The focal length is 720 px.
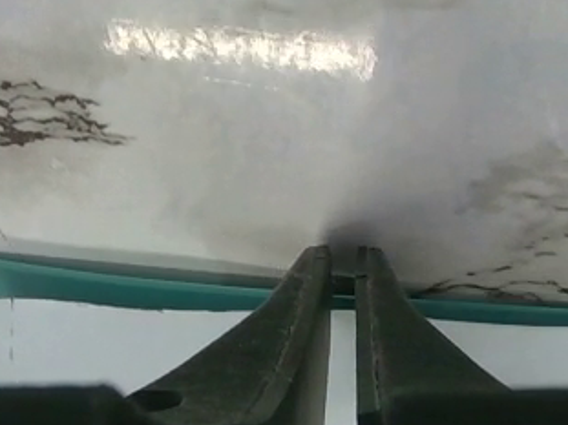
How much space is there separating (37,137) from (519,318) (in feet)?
0.361

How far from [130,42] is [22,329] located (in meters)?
0.095

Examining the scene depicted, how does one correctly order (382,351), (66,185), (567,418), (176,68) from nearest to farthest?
(567,418)
(382,351)
(176,68)
(66,185)

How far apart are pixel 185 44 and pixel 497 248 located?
0.072 metres

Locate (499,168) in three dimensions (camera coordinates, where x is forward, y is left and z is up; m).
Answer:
(0.130, -0.040, 0.008)

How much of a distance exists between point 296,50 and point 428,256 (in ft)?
0.164

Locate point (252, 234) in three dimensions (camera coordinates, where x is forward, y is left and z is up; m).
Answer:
(0.157, 0.006, -0.005)

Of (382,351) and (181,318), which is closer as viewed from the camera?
(382,351)

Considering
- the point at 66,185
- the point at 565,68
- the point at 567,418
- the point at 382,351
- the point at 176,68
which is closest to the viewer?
the point at 567,418

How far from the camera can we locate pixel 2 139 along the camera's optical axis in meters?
0.164

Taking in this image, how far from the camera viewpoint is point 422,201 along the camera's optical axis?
0.456 feet

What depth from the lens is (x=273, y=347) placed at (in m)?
0.094

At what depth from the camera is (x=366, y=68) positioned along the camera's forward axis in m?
0.127

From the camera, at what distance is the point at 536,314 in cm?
14.6

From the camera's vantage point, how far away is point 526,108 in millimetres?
122

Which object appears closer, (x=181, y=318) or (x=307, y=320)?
(x=307, y=320)

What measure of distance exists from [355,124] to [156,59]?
0.132ft

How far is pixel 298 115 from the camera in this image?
0.137 meters

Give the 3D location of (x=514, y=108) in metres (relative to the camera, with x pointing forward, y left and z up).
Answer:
(0.122, -0.041, 0.018)

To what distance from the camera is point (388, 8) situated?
0.392ft

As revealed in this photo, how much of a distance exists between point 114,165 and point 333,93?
5.3cm

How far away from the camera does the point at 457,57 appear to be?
0.120 m

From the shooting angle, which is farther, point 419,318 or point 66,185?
point 66,185
